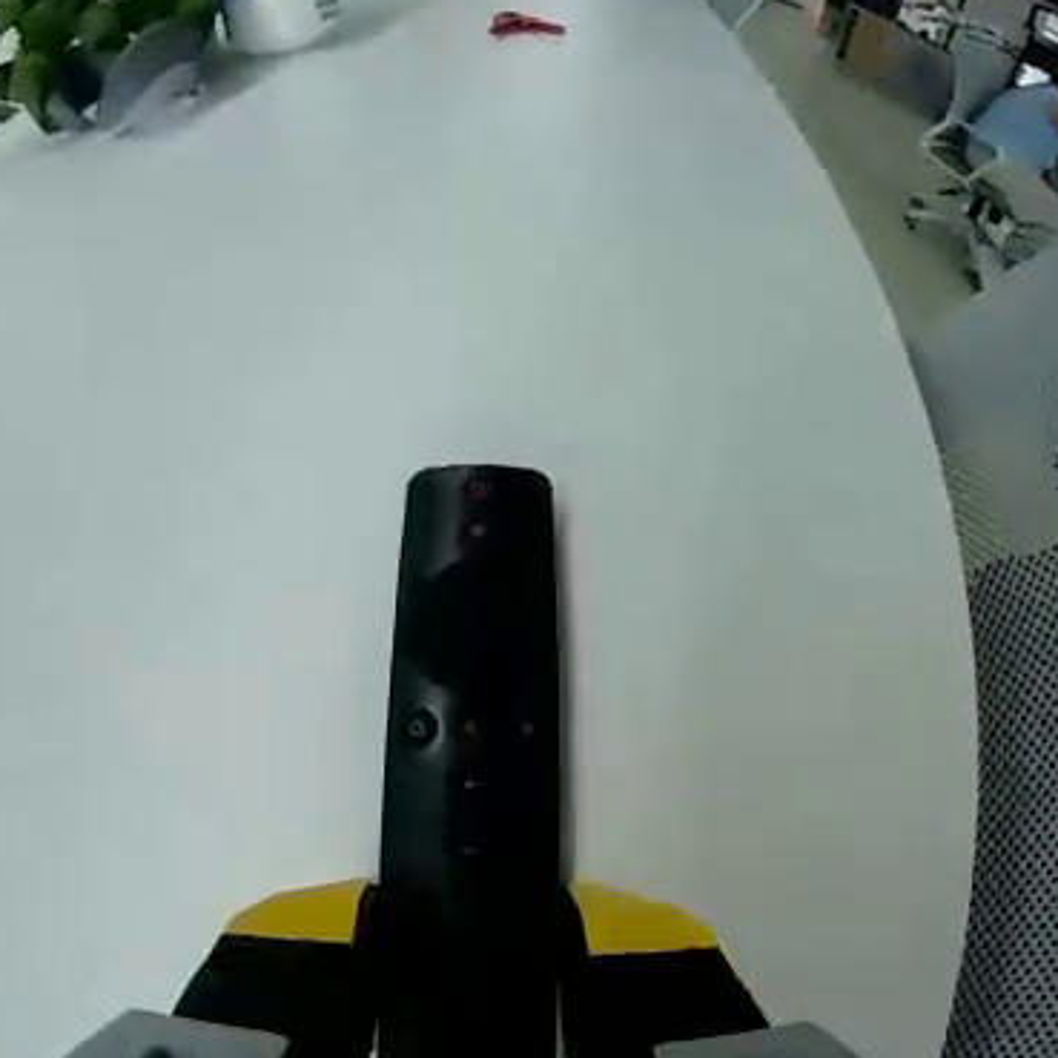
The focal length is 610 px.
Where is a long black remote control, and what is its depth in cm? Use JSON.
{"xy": [471, 850], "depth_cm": 10.3}
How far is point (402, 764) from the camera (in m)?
0.114
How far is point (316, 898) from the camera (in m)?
0.095
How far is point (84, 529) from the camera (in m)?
0.165
